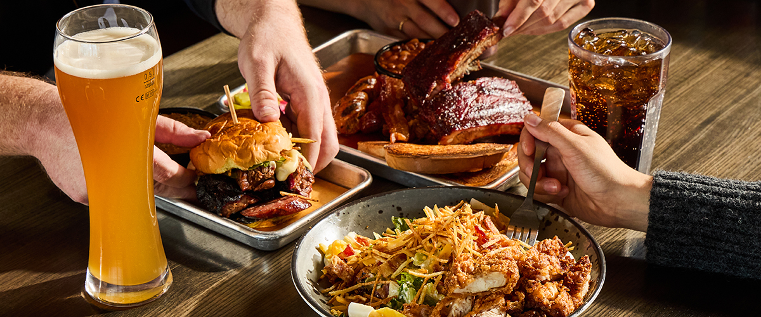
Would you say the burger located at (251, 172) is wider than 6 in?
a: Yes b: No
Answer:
b: No
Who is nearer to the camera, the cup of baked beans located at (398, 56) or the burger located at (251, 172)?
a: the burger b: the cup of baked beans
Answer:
a: the burger
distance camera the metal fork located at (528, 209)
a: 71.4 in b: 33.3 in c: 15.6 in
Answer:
b: 33.3 in
